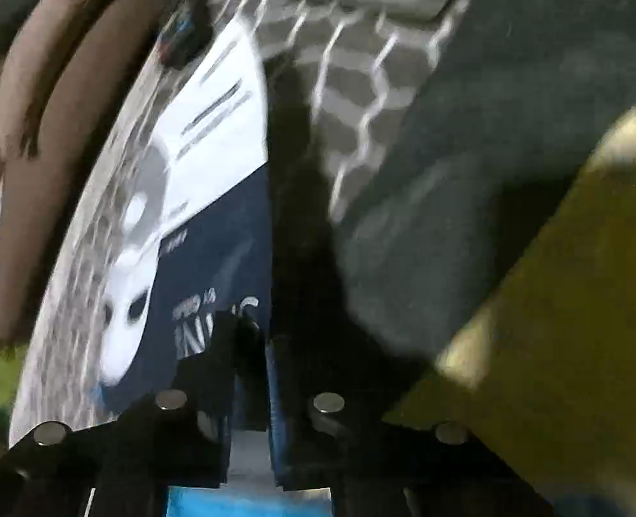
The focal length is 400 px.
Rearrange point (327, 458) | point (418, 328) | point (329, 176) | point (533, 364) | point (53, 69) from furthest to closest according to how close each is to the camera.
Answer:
1. point (53, 69)
2. point (329, 176)
3. point (418, 328)
4. point (533, 364)
5. point (327, 458)

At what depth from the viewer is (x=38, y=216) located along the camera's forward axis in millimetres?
719

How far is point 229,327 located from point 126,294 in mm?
100

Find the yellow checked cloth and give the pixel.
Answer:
[609, 309]

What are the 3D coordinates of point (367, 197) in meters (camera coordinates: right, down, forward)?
(0.019, -0.022, 0.146)

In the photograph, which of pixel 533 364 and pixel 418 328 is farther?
pixel 418 328

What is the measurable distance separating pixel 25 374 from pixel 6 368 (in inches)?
33.90

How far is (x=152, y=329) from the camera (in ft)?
0.54

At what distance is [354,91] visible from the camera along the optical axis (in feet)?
0.51

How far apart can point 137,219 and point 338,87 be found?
0.12 m

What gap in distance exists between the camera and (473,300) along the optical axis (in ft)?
0.38

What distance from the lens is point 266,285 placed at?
0.13 meters

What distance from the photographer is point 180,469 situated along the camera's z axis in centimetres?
6.3

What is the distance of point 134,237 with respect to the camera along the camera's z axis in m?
0.19

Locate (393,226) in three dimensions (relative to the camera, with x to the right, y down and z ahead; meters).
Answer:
(0.027, -0.011, 0.137)

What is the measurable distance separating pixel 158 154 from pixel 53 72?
63.7cm

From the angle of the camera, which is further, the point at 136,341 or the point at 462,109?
the point at 136,341

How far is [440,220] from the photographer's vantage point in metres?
0.13
